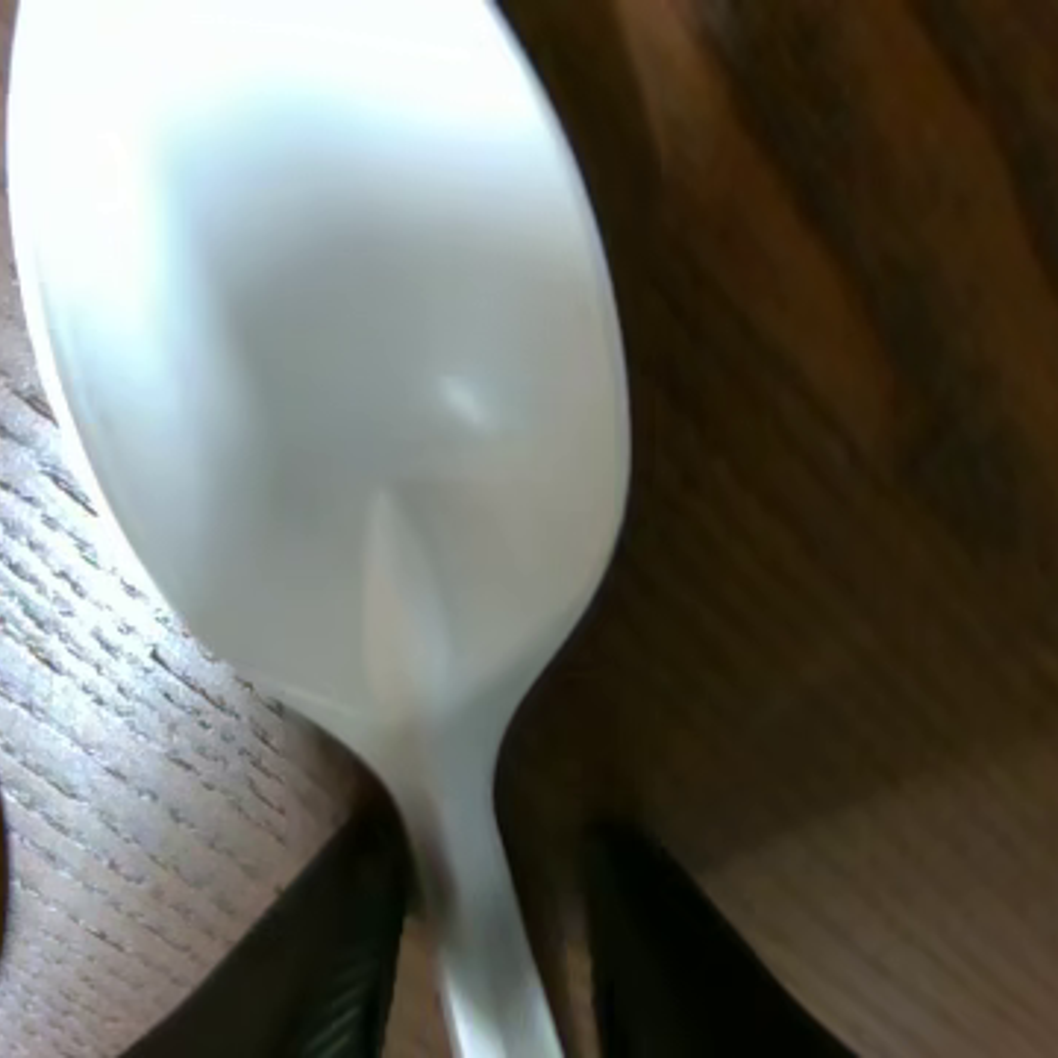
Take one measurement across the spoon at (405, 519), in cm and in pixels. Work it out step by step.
Real span: about 4.0 cm
Opposite edges: (125, 538), (621, 505)
Span in the image = sqrt((621 - 125)^2 + (538 - 505)^2) = 497 px
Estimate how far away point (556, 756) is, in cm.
9.2
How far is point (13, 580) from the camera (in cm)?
8.3
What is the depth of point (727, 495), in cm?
8.0
